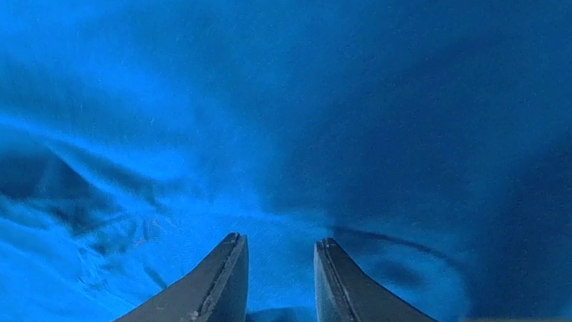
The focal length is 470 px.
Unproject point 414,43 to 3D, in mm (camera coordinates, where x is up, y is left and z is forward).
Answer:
(31, -34, 124)

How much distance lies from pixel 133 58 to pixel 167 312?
0.103 metres

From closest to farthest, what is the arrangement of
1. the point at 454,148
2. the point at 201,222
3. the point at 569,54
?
the point at 569,54 → the point at 454,148 → the point at 201,222

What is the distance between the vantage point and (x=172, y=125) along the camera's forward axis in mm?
168

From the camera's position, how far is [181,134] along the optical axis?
168mm

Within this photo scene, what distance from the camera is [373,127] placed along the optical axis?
14.2cm

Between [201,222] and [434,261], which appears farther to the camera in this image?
[201,222]

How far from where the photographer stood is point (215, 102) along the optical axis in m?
0.157

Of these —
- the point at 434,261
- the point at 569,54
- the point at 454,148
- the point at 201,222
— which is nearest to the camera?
the point at 569,54

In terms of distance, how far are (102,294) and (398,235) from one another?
173 mm

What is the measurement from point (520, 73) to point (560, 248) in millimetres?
59

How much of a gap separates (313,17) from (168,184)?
8.9 centimetres

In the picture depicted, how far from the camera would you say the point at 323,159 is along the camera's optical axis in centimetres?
15.3

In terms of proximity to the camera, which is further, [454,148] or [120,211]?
[120,211]

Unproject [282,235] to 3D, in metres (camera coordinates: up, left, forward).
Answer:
(-0.028, 0.001, 0.176)

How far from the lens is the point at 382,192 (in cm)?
15.3

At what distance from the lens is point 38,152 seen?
0.204 m

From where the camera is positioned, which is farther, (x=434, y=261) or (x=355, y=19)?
(x=434, y=261)

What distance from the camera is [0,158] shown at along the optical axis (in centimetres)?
21.7

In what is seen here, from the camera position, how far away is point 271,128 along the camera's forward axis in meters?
0.154

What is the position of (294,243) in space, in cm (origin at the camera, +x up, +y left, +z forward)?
(-3.1, -0.3, 17.6)

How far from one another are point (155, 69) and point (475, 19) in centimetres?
9.9
